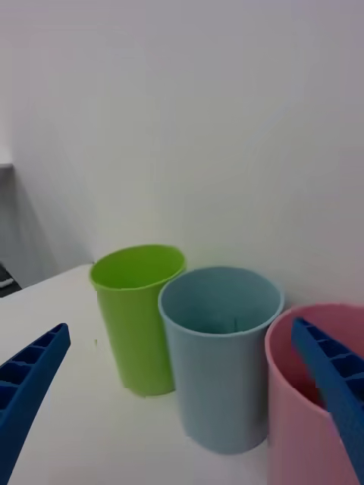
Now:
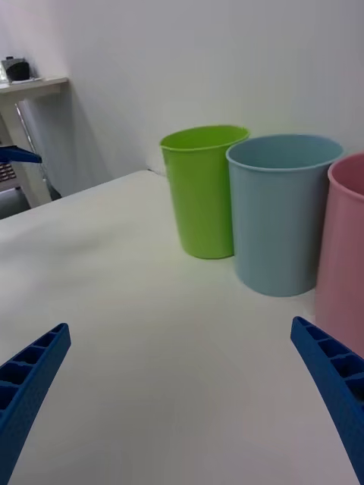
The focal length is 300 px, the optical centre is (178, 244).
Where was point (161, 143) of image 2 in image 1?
[92, 273]
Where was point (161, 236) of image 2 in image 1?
[99, 360]
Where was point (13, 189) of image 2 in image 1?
out of view
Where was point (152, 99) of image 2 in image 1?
[94, 200]
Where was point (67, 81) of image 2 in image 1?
[12, 167]
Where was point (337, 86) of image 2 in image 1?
[270, 221]
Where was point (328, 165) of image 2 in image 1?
[266, 328]
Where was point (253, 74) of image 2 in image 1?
[190, 196]
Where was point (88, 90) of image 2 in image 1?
[32, 180]
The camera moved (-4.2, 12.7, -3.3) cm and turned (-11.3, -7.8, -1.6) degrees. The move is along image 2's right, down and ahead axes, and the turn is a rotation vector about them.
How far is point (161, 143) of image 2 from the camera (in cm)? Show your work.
In image 1: (92, 273)
Lens distortion: small
Without the rotation = (92, 273) rotated by (11.3, 7.8, 1.6) degrees = (135, 212)
Parallax in y = 212 − 143 = 69 px
Pixels from centre = 212 − 244 = -32 px
Depth = (focal length × move down − pixels from centre × move ahead) ÷ parallax = (300 × 12.7 − (-32) × (-3.3)) ÷ 69 = (3810 − 105.6) ÷ 69 = 3704.4 ÷ 69 = 53.7 cm
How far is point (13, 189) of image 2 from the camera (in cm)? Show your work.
In image 1: out of view, so can't triangulate
Estimated depth ≈ 330.7 cm
